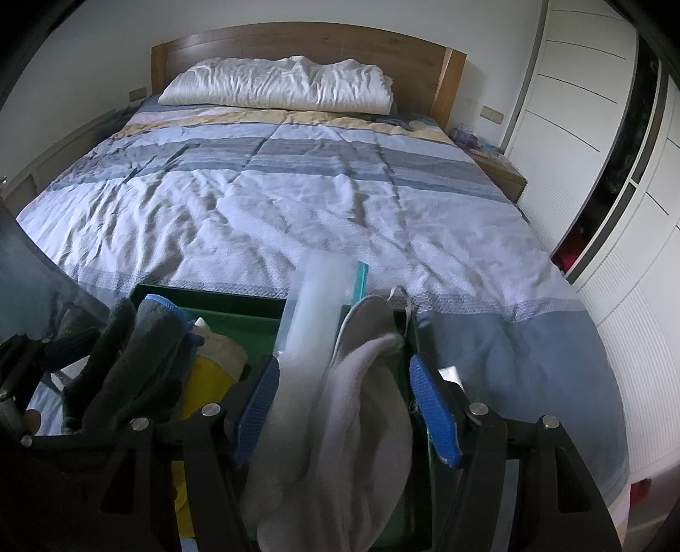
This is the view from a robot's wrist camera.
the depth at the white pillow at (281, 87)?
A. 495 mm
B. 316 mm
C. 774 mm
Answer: C.
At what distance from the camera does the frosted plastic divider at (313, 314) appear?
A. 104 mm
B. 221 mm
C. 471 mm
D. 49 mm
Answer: B.
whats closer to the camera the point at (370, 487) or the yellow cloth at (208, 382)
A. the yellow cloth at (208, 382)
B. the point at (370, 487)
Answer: B.
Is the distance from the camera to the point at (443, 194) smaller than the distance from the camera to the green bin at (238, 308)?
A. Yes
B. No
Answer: B.
